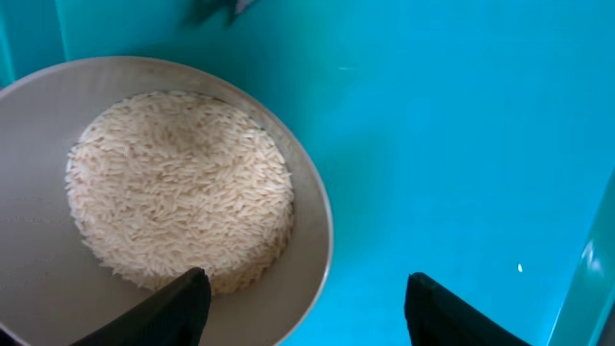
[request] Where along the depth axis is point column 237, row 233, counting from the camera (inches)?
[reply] 6 in
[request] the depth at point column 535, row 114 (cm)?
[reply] 16 cm
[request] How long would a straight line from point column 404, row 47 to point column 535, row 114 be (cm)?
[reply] 8 cm
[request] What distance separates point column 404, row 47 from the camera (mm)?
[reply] 138 mm
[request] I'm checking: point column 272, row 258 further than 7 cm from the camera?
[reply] yep
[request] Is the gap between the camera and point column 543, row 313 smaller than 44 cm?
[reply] yep
